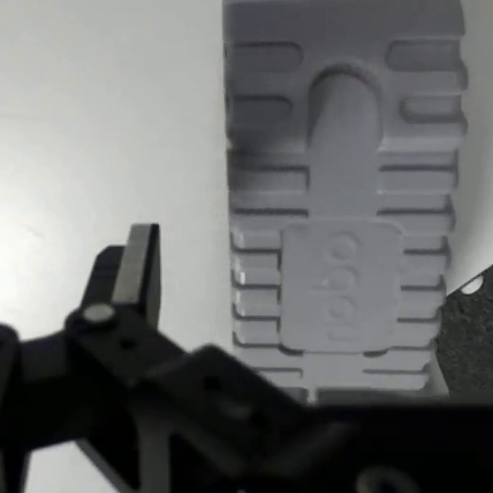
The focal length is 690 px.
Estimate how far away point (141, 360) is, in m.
0.104
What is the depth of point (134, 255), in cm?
14.2
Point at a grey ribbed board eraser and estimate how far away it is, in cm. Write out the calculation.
Location: (343, 65)
Edges: (230, 192), (454, 185)
Apparent size = √((454 - 230)² + (192 - 185)²) = 224 px
Actual size ≈ 4.9 cm
Distance from the camera = focal length × actual size / apparent size = 690 × 4.9 / 224 = 15.1 cm
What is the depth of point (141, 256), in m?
0.141
